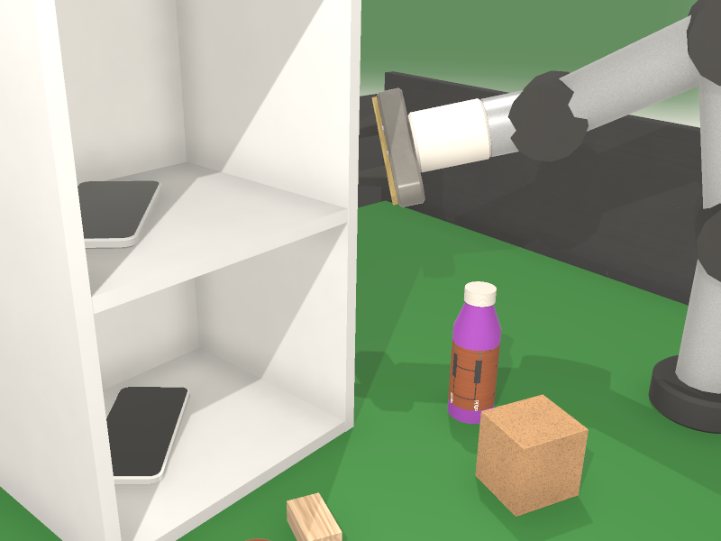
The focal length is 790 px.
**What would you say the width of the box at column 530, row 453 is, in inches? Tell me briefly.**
About 3.5 in.

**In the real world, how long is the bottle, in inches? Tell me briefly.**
close to 5.7 in

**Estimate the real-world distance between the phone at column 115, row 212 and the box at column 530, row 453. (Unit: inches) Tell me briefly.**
It comes to 15.2 in.

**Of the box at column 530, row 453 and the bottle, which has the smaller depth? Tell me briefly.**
That would be the box.

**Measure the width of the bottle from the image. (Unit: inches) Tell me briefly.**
Maybe 1.8 in.

